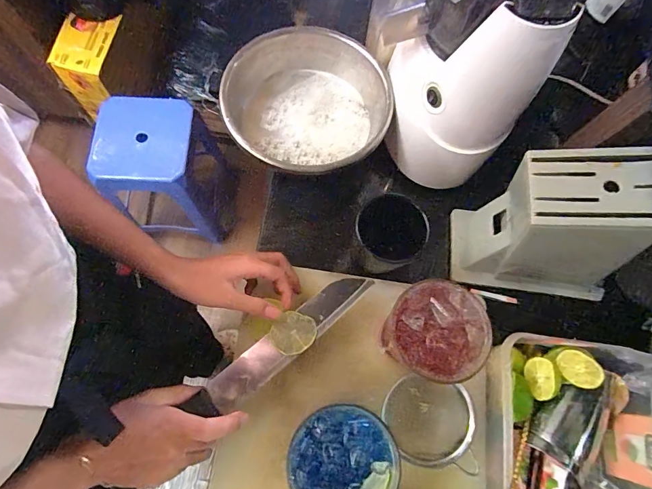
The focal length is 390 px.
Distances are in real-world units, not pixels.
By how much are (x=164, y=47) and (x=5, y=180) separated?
1.226m

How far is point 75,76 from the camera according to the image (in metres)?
1.002

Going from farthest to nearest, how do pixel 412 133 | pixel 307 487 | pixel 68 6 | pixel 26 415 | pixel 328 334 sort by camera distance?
pixel 68 6 > pixel 412 133 > pixel 328 334 > pixel 307 487 > pixel 26 415

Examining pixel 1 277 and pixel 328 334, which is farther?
pixel 328 334

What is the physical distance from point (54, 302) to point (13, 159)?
3.88 inches

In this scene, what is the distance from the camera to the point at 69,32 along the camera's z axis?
99.1cm

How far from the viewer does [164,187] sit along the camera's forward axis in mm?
1009

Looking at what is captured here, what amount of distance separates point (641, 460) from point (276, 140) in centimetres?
54.8

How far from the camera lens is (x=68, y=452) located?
32.1cm

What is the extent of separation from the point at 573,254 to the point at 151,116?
0.984m

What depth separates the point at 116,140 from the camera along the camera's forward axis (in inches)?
38.75

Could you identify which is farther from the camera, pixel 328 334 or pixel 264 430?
pixel 328 334

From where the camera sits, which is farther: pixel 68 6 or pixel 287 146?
pixel 68 6

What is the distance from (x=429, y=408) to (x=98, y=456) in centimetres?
33.1

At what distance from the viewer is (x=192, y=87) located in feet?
4.192

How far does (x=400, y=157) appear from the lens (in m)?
0.554

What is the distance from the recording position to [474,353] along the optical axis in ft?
1.153

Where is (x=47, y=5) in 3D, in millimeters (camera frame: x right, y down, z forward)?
(-740, -635, 969)

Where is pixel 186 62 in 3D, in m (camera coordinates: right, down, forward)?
(-0.461, -0.603, 1.236)

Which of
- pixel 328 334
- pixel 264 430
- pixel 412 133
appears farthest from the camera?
pixel 412 133

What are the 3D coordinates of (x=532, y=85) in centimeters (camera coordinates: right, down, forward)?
(19.7, -15.3, 37.8)

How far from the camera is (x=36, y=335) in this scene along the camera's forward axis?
0.247 m

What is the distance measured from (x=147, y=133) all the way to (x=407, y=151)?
29.65 inches
